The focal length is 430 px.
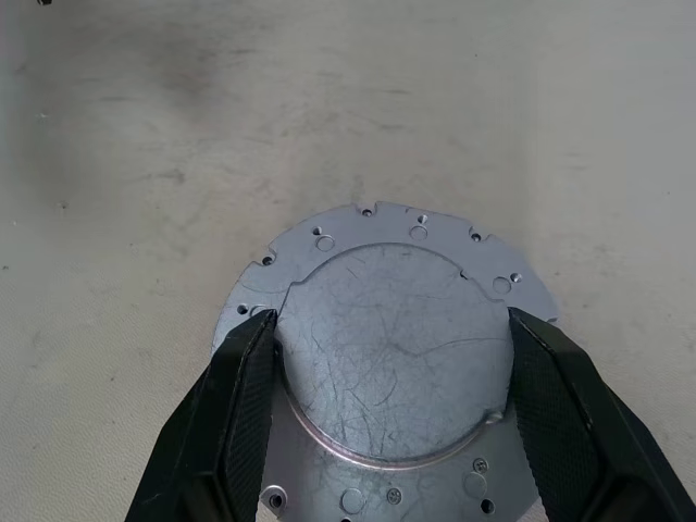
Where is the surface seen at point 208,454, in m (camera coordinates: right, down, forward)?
(-0.020, 0.029, 0.063)

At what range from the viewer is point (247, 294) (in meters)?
0.11

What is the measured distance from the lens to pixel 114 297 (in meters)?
0.14

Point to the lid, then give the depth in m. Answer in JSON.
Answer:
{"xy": [396, 353], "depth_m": 0.095}

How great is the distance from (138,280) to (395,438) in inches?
4.09

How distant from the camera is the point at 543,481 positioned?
83 mm

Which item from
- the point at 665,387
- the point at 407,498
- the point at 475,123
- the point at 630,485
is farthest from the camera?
the point at 475,123

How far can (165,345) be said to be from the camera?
0.14 meters

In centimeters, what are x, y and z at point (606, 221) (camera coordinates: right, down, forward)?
(9.2, -1.4, 14.9)

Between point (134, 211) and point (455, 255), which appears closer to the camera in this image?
point (455, 255)

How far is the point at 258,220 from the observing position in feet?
0.51

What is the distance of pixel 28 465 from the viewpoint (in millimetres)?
121

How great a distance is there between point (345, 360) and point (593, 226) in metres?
0.11

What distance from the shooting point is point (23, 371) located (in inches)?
5.25

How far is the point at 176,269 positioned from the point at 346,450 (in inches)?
3.58

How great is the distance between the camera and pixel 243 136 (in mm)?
174

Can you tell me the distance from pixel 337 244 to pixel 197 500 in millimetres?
66

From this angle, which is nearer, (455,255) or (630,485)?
(630,485)
